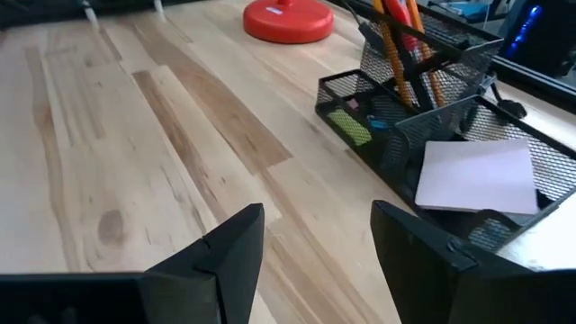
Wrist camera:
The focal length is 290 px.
Could you estimate how far the spot at (335, 159) is from the camera? 26.6 centimetres.
how far is it the spot at (533, 255) to the spot at (318, 47) 35.5 centimetres.
Which sits in front relative to the camera, the spot at (378, 80) or the spot at (523, 143)? The spot at (523, 143).
Say which is more distant from the camera: the spot at (342, 95) or the spot at (318, 47). The spot at (318, 47).
Does the spot at (533, 33) lie beyond 160 centimetres of the camera? (Y/N) Y.
how far away is the spot at (533, 255) from the camera in this shot 20.6 centimetres.
how far between the spot at (335, 159) and the spot at (378, 80) 9.7 centimetres.
